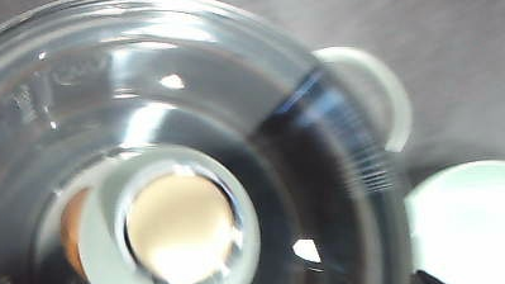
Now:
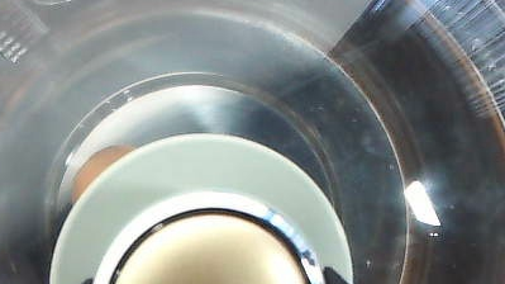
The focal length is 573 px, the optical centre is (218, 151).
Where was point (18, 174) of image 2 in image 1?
[8, 206]
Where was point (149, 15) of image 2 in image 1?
[119, 99]
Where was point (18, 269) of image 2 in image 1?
out of view
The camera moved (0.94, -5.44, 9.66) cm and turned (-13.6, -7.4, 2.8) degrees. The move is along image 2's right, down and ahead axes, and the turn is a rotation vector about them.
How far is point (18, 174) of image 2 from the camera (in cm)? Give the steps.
Match in image 1: (8, 206)
Lens distortion: small
With the camera's turn undone = (8, 206) rotated by (13.6, 7.4, -2.8) degrees = (88, 78)
Parallax in y = 78 − 174 = -96 px
Pixels from centre = 78 − 151 = -73 px
Depth = (focal length × move down − pixels from centre × move ahead) / parallax = (573 × (-5.44) − (-73) × 9.66) / (-96) = (-3117.12 − (-705.18)) / (-96) = -2411.94 / (-96) = 25.1 cm
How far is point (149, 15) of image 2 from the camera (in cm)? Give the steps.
Match in image 1: (119, 99)
Lens distortion: small
With the camera's turn undone = (119, 99) rotated by (13.6, 7.4, -2.8) degrees = (185, -39)
Parallax in y = -39 − 15 = -54 px
Pixels from centre = -39 − 151 = -190 px
Depth = (focal length × move down − pixels from centre × move ahead) / parallax = (573 × (-5.44) − (-190) × 9.66) / (-54) = (-3117.12 − (-1835.4)) / (-54) = -1281.72 / (-54) = 23.7 cm
